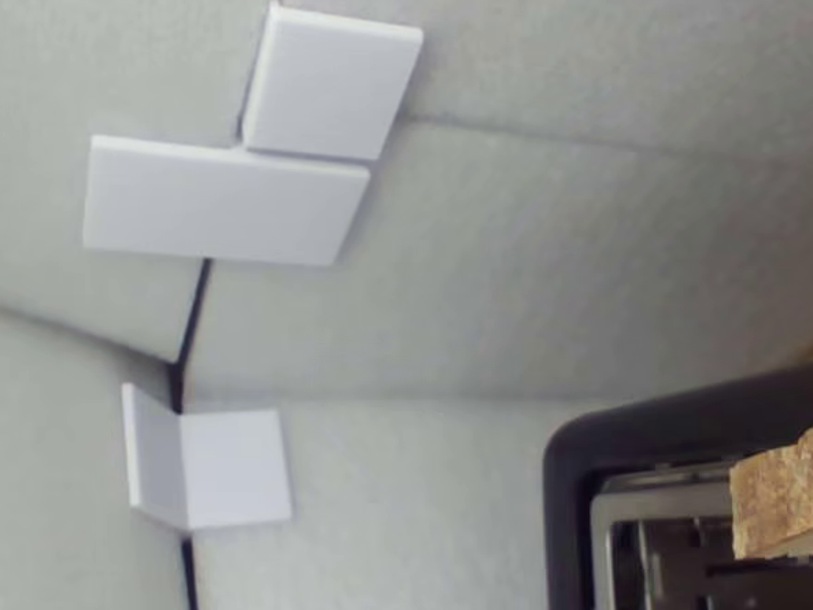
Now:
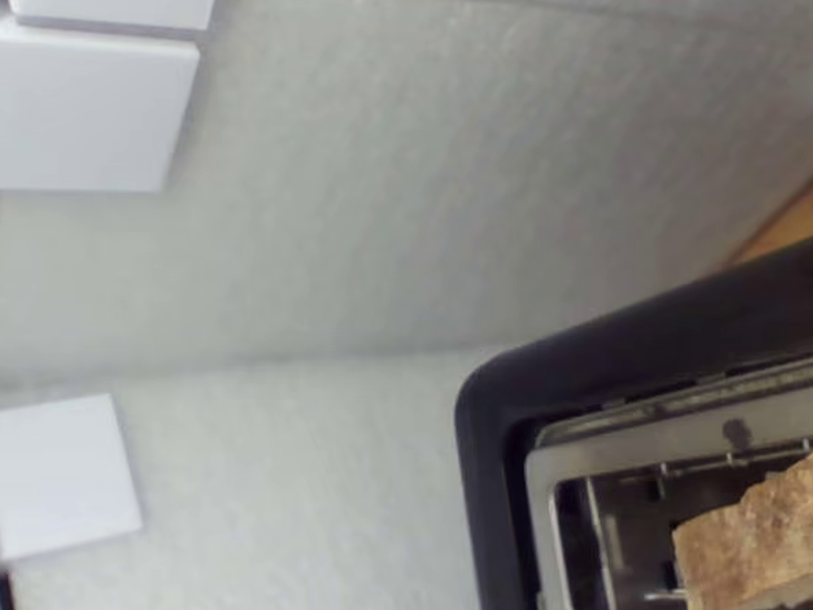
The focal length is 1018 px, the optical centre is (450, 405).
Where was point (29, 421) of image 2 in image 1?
[216, 424]
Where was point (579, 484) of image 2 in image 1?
[633, 525]
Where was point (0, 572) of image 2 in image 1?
[186, 538]
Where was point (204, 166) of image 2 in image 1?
[367, 250]
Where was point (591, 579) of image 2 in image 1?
[636, 602]
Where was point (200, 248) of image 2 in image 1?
[358, 308]
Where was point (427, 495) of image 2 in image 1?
[518, 519]
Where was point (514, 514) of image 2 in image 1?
[580, 543]
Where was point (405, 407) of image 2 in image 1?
[509, 445]
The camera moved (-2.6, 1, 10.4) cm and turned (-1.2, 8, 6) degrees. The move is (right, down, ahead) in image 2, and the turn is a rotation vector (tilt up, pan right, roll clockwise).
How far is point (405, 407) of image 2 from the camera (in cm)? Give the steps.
Match in image 1: (509, 445)
Lens distortion: small
Without the rotation = (509, 445) rotated by (1.2, -8, -6) degrees = (370, 425)
Shift in x = 370 − 405 = -35 px
Pixels from centre = 370 − 450 = -80 px
Depth = (focal length × move right − pixels from centre × move ahead) ÷ shift = (1018 × (-2.6) − (-80) × 10.4) ÷ (-35) = (-2646.8 − (-832)) ÷ (-35) = -1814.8 ÷ (-35) = 51.9 cm
